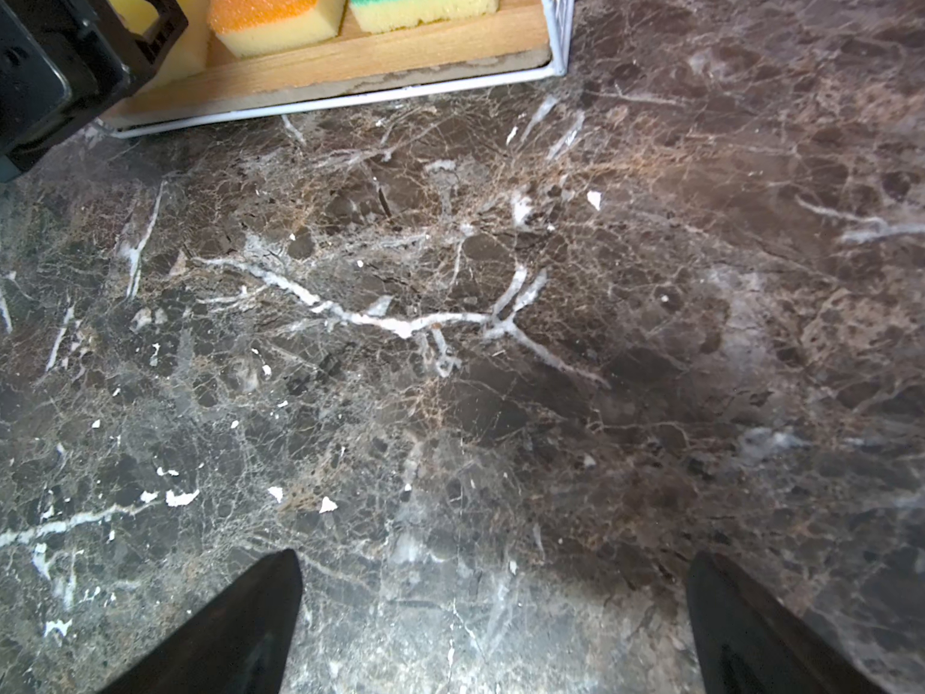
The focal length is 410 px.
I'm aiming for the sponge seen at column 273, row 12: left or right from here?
Relative to my fingers, the sponge seen at column 273, row 12 is on my left.
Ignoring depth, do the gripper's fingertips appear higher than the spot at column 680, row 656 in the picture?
Yes.
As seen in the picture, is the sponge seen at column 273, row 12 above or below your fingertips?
In the picture, the sponge seen at column 273, row 12 is above the fingertips.
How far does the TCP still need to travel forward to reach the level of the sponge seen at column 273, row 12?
For the fingertips to be even with the sponge seen at column 273, row 12, the arm must advance 7.4 in.
